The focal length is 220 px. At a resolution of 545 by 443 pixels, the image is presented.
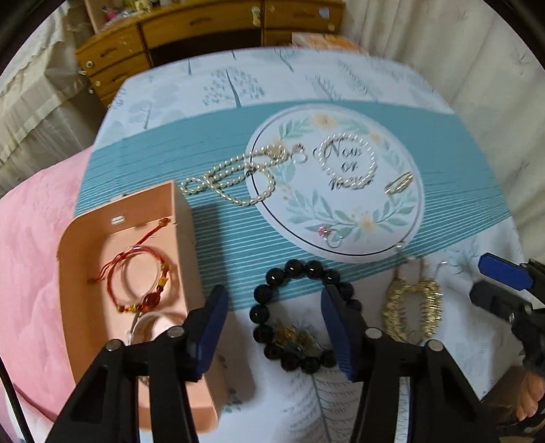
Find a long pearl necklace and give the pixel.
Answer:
(234, 181)

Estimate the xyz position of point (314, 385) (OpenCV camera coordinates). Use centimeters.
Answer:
(3.4, 12.9, 13.5)

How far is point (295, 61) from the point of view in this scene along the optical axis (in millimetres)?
310

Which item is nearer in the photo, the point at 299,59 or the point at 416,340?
the point at 416,340

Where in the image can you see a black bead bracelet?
[298,315]

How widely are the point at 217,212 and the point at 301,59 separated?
0.328 m

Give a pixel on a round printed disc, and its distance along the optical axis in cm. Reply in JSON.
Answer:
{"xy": [408, 222], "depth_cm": 19.4}

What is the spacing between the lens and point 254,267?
173mm

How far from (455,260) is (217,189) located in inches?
10.40

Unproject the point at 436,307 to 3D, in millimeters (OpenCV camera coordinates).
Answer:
(159, 79, 155)

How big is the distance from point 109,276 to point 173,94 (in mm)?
266

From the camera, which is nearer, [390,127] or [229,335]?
[229,335]

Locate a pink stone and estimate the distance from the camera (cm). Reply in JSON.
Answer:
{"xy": [330, 238], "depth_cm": 18.4}

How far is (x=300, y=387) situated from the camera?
13.5 cm

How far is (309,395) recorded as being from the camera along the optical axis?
132mm

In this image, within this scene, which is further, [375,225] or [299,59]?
[299,59]

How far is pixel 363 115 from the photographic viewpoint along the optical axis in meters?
0.255

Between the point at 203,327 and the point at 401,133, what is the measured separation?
0.313 meters

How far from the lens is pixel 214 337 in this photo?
0.084m

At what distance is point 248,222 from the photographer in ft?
0.616

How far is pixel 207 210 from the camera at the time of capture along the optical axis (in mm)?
191

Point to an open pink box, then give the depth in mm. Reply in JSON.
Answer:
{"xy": [182, 222], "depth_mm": 150}

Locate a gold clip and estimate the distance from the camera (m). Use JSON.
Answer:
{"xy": [400, 182], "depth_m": 0.212}
